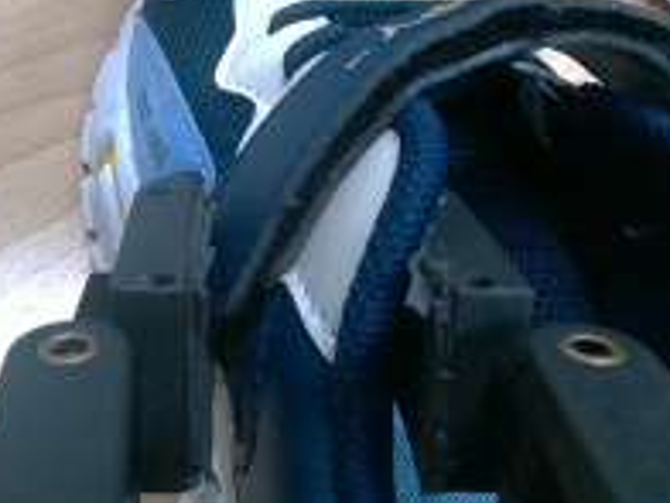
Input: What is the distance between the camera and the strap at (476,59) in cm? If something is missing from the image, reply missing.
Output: 8.8 cm
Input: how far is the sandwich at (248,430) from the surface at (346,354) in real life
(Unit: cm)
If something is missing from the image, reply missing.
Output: missing
